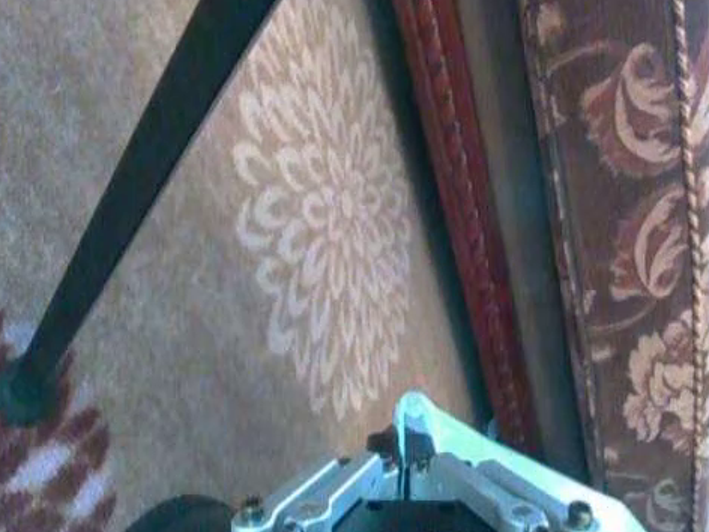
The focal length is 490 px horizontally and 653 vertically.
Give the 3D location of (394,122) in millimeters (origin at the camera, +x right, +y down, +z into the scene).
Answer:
(70, -186, 847)

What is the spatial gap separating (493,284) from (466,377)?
258mm

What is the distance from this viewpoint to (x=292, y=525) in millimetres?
132

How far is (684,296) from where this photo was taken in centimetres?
68.3

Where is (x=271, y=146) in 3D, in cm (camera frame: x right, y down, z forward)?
(-9.5, -10.2, 56.7)

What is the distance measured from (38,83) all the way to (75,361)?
148 millimetres

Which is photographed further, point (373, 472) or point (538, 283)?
point (538, 283)

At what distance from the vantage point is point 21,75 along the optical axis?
1.116 ft

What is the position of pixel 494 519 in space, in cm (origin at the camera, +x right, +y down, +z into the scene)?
(4.0, 5.4, 13.5)

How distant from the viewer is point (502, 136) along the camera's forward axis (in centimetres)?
73.1

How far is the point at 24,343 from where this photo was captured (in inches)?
12.84

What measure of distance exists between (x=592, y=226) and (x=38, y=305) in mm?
635

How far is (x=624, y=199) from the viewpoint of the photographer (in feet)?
2.094

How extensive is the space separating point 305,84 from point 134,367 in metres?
0.355

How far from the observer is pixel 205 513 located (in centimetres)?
40.2

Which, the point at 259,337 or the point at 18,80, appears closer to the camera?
the point at 18,80

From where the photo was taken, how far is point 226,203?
0.500 meters

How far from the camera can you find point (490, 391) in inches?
38.03

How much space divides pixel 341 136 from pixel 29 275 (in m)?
0.443

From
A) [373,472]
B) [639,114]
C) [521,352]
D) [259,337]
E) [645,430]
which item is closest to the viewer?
[373,472]

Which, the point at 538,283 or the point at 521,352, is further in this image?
the point at 521,352

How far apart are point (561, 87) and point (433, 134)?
0.721 feet

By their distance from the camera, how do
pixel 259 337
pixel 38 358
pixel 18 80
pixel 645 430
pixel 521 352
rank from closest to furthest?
pixel 38 358, pixel 18 80, pixel 259 337, pixel 645 430, pixel 521 352
